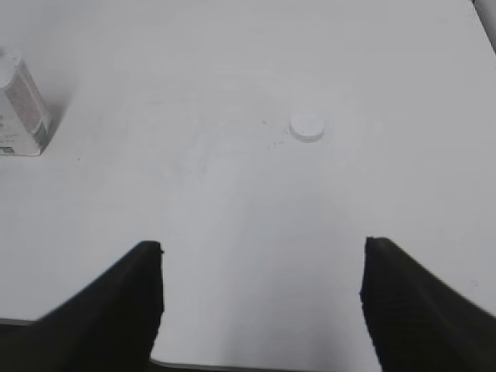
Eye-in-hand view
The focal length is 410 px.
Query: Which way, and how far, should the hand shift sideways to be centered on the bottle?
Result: Left 8.8 in.
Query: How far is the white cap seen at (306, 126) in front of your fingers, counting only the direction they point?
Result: 14.2 in.
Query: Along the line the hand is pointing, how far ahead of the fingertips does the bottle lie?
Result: 11.5 in.
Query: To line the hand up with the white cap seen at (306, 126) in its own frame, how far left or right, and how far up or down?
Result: Right 2.2 in / down 2.5 in.
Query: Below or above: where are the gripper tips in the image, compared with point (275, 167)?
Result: Below.
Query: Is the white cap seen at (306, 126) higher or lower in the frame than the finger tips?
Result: Higher.
